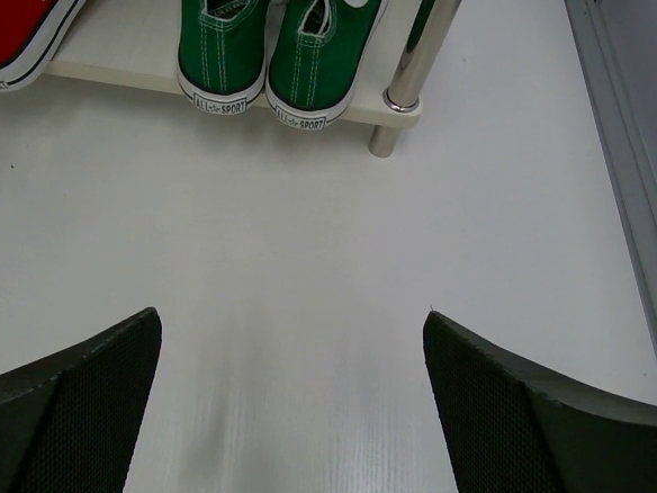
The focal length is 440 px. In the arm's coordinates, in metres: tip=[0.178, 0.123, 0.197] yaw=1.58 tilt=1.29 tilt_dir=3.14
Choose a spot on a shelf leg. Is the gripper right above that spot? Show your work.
Shelf leg: pixel (440, 21)
Going straight down, the gripper lands at: (277, 398)
Error right in the image ≈ 0.099 m
Error up in the image ≈ 0.226 m
Image right, in the arm's axes = (cos(yaw), sin(yaw)) = (cos(1.58), sin(1.58)) = (-0.009, 1.000)
Image up, in the arm's axes = (-sin(yaw), cos(yaw)) = (-1.000, -0.009)
Move = error right · image right + error up · image up = 0.099 · (-0.009, 1.000) + 0.226 · (-1.000, -0.009) = (-0.227, 0.097) m
Target = tip + move = (0.178, 0.123) + (-0.227, 0.097) = (-0.049, 0.220) m
Distance to move = √((-0.227)² + 0.097²) = 0.247 m
Lined up (within 0.02 m)? 0.247 ≥ 0.02, so no
